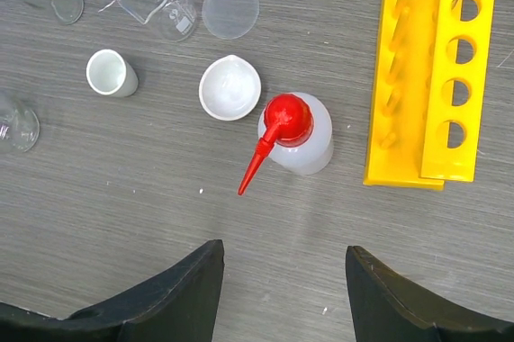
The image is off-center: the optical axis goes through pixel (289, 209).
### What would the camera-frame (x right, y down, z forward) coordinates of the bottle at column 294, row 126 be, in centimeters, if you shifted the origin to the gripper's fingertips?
[0.6, -7.2, 8.0]

